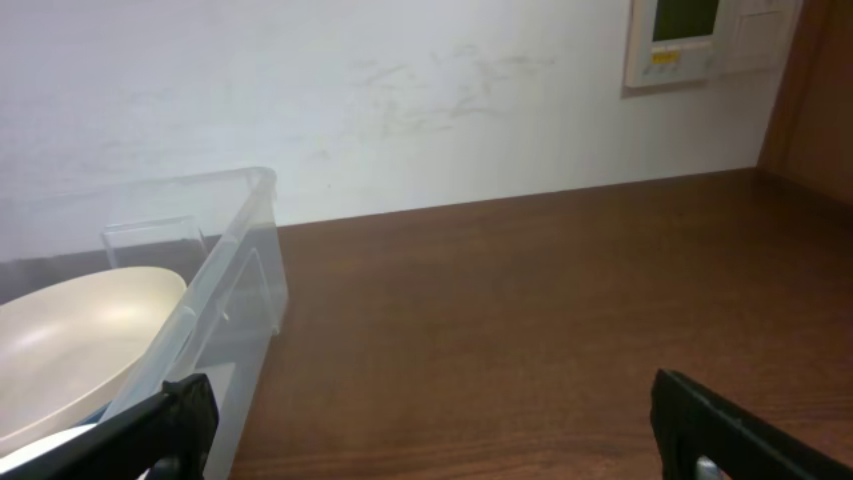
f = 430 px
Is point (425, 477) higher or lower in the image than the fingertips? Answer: lower
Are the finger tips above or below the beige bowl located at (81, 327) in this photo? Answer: below
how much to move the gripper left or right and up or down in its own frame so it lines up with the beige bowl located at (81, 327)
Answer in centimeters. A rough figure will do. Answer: 30cm left, then 16cm down
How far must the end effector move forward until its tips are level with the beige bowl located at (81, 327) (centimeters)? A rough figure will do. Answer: 24cm
